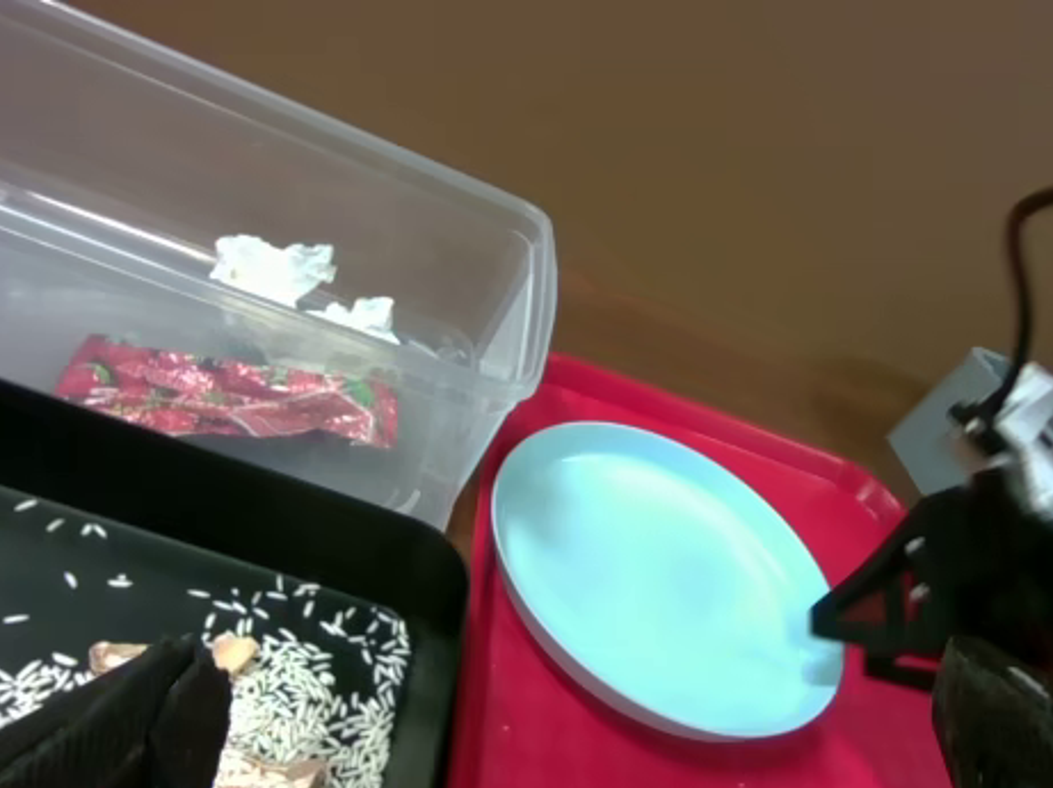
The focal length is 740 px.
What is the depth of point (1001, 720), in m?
0.08
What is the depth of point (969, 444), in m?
0.34
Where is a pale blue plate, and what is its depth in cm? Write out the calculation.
Position in the image: (663, 579)
Edge pixels: (515, 452), (814, 718)
Size in the image = √((814 − 515)² + (718 − 452)²) = 400 px
Real size ≈ 18.2 cm
Distance = focal length × real size / size in the image = 740 × 18.2 / 400 = 33.7 cm
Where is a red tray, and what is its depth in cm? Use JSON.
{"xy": [558, 761], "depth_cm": 26.8}
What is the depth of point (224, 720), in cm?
9.7
